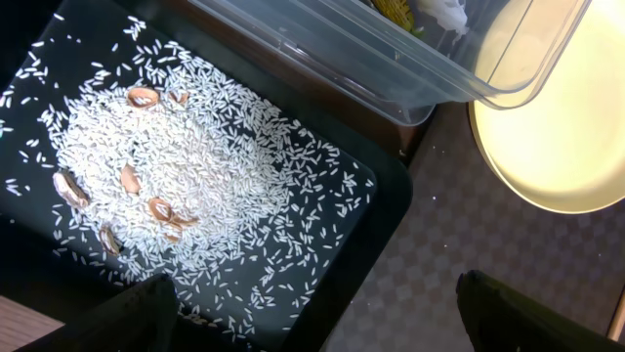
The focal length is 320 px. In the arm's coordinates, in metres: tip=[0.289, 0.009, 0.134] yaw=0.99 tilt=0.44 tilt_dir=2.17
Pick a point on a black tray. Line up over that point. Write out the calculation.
Black tray: at (348, 270)
Going straight down, the gripper lands at: (279, 212)
Gap right in the picture ≈ 0.050 m
Gap up in the picture ≈ -0.043 m
Picture right, in the arm's axes = (cos(yaw), sin(yaw)) = (cos(0.99), sin(0.99)) = (0.549, 0.836)
Picture up, in the arm's axes = (-sin(yaw), cos(yaw)) = (-0.836, 0.549)
Move = gap right × picture right + gap up × picture up = 0.050 × (0.549, 0.836) + (-0.043) × (-0.836, 0.549) = (0.063, 0.018) m
Target = tip + move = (0.289, 0.009) + (0.063, 0.018) = (0.352, 0.027) m
Distance to move = √(0.063² + 0.018²) = 0.066 m
Lined up before the move (within 0.02 m)? 0.066 ≥ 0.02, so no
